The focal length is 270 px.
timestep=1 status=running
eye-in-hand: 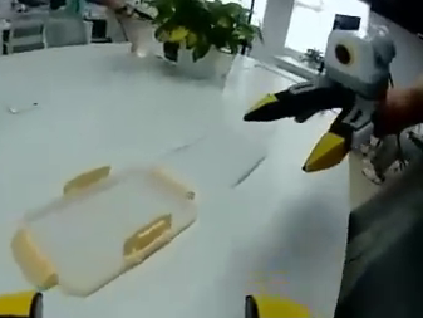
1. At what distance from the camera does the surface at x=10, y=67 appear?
That's 0.625 m.
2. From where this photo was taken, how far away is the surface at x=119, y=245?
Around 0.230 m.
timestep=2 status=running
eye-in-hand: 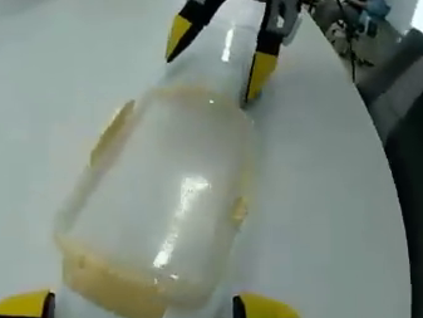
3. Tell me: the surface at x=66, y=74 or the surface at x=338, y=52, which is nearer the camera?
That's the surface at x=66, y=74.
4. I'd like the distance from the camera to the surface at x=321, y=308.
That's 0.153 m.
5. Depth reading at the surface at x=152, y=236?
Depth: 0.159 m.
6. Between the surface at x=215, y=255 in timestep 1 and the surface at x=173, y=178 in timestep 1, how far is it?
It's about 0.130 m.
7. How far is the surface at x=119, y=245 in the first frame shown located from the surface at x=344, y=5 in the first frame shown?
It comes to 5.644 m.
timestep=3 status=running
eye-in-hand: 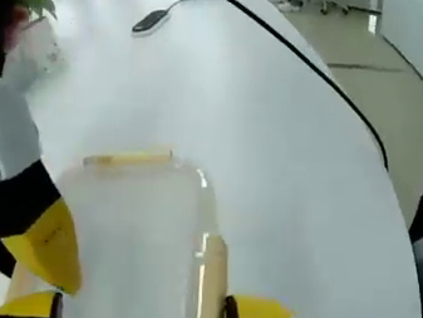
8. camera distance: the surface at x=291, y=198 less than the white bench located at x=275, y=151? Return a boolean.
true
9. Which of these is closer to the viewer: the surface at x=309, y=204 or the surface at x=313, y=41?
The surface at x=309, y=204 is in front.
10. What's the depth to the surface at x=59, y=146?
It's roughly 0.291 m from the lens.
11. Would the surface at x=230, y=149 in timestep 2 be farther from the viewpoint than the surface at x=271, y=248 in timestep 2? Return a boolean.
true
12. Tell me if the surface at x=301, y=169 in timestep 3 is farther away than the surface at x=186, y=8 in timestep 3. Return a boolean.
false
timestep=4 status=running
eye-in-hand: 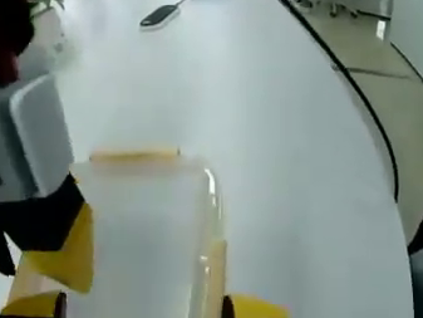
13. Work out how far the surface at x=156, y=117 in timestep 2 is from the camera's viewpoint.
Close to 0.230 m.
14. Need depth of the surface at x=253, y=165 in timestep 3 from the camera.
Looks like 0.247 m.
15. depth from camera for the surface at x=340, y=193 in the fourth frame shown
The depth is 0.224 m.
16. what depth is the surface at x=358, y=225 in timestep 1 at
Its depth is about 0.394 m.
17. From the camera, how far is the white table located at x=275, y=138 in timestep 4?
0.268 m or so.
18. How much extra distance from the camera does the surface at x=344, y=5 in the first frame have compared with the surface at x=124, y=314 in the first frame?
Roughly 3.889 m.
